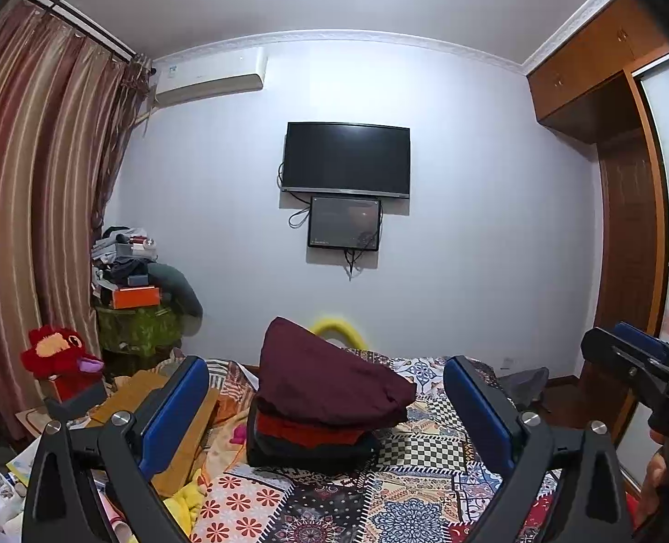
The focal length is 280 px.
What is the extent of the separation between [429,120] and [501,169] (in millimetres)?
567

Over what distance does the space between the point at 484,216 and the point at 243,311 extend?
160.2 cm

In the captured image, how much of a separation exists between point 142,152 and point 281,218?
4.111 feet

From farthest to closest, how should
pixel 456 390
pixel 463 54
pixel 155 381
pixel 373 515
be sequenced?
1. pixel 463 54
2. pixel 155 381
3. pixel 373 515
4. pixel 456 390

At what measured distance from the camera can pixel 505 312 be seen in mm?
1610

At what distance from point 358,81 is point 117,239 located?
1.81 meters

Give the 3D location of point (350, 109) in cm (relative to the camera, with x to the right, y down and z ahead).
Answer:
(10.6, -99.7, 153.3)

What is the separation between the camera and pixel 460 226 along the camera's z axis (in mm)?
1572

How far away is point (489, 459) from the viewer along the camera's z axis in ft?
0.23

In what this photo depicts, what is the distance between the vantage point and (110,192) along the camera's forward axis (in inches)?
59.23

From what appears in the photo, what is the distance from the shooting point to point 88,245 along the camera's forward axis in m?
1.19

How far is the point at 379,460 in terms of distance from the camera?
0.47 m

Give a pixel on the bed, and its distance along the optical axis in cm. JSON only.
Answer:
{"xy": [399, 511], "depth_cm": 31.5}

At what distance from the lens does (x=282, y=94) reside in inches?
60.65

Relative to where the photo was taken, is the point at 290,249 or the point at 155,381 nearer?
the point at 155,381

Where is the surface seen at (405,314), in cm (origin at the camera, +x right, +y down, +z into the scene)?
(42.3, 25.4, 163.1)

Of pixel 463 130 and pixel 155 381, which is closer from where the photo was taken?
pixel 155 381

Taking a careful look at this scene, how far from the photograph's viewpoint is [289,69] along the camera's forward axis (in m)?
1.52
